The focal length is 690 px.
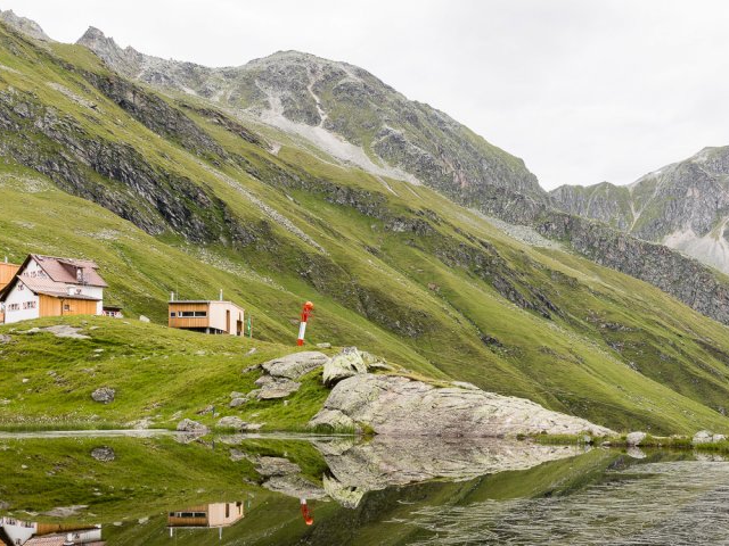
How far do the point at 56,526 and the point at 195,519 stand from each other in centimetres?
320

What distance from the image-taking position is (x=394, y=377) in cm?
6786

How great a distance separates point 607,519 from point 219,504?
11.3m

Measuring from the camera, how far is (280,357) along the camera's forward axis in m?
75.6

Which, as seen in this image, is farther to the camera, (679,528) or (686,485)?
(686,485)

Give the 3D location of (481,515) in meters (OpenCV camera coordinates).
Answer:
(3.37, 6.92, 19.46)

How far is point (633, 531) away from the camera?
17034 millimetres

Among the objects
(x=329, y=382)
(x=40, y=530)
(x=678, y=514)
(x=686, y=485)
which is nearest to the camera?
(x=40, y=530)

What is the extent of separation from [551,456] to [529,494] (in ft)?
60.6

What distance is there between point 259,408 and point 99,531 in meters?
50.6

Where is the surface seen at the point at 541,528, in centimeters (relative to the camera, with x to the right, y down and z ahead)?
(466, 667, 1770)

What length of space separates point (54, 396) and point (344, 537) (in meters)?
64.3

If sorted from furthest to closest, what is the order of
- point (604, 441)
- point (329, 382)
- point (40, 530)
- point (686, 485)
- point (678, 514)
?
point (329, 382)
point (604, 441)
point (686, 485)
point (678, 514)
point (40, 530)

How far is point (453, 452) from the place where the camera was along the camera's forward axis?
140 feet

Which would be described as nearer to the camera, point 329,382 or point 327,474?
point 327,474

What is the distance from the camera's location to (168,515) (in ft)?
61.1

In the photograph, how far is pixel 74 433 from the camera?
50.3 m

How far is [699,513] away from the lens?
19.7 metres

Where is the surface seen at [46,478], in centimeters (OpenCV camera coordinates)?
(-1118, 731, 2568)

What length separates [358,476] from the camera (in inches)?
1149

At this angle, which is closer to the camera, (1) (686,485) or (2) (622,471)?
(1) (686,485)

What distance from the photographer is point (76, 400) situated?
72.0 metres

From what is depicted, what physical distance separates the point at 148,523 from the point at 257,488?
751 centimetres
